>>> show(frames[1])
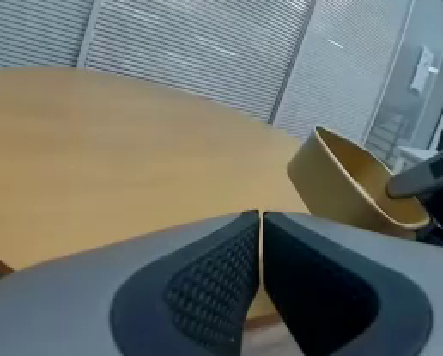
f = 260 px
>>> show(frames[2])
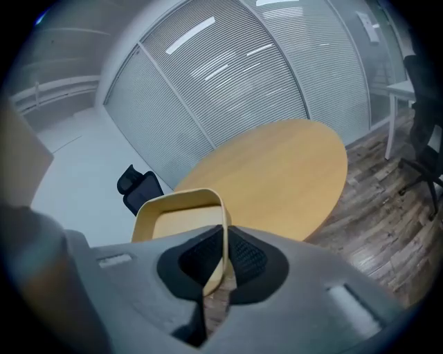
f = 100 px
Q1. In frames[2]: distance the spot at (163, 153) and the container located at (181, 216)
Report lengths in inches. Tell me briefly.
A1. About 64.4in apart.

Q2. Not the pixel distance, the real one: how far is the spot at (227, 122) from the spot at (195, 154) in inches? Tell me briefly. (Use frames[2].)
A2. About 23.6in, straight-line.

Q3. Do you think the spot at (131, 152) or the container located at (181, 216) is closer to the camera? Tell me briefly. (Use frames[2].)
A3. The container located at (181, 216) is nearer the lens.

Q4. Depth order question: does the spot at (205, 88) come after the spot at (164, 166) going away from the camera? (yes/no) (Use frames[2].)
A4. No.

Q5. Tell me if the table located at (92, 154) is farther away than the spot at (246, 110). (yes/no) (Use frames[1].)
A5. No.

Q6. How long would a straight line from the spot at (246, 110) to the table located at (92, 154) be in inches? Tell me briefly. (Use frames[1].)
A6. The distance is about 51.8in.

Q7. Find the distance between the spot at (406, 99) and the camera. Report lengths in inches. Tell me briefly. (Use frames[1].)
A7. I'd estimate 101.0in.

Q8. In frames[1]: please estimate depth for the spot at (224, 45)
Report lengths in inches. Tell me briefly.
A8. Roughly 53.3in.

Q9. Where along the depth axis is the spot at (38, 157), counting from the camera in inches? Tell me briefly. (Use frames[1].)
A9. The camera is 15.7in from the spot at (38, 157).

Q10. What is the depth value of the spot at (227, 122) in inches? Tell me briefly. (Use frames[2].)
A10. Maybe 45.8in.

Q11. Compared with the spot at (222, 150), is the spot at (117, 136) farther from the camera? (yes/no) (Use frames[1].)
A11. No.

